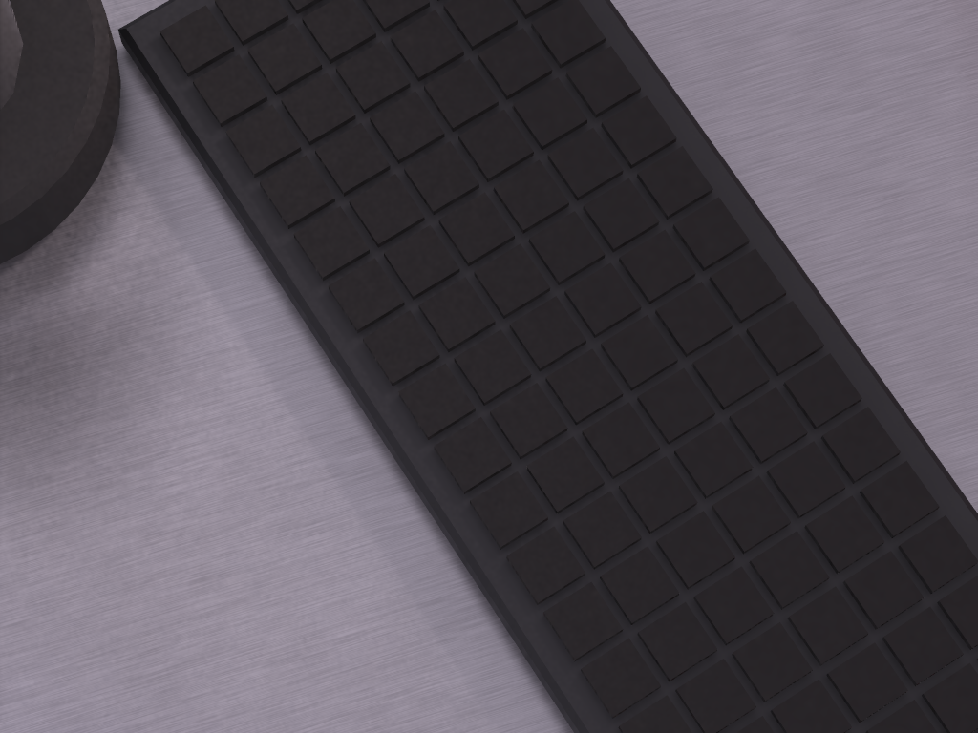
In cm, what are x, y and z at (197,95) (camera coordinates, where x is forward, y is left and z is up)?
(79.1, 8.7, 8.0)

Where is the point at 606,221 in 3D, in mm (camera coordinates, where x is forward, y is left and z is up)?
(778, -34, 42)

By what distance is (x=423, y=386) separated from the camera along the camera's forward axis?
762 millimetres

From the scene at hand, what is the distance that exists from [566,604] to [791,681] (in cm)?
6.6

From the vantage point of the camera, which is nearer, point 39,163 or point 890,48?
point 39,163

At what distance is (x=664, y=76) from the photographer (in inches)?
31.37

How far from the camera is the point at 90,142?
0.772 meters

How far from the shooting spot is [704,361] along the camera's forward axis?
766mm

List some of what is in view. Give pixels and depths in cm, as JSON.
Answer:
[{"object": "keyboard", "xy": [588, 359], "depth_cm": 76.5}]

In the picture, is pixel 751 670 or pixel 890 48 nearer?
pixel 751 670

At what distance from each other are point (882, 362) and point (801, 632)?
9.1 centimetres

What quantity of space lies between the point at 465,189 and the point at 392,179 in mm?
22

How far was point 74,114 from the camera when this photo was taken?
766 millimetres

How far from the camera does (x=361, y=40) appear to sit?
0.794 m

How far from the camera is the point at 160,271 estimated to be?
2.589 ft

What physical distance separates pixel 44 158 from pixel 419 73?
0.373ft

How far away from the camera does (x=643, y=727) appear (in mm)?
734
